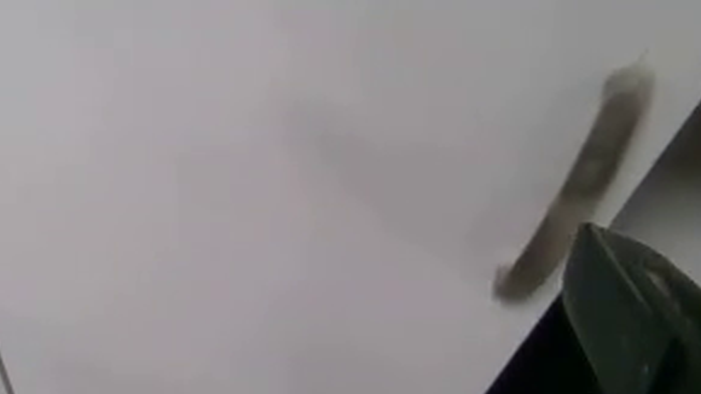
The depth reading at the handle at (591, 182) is 25.1 centimetres.
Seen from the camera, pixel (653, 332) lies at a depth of 10.7 centimetres.
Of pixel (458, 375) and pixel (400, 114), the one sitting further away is pixel (458, 375).
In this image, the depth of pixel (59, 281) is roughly 36.9 centimetres.
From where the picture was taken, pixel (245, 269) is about 32.7 centimetres away.
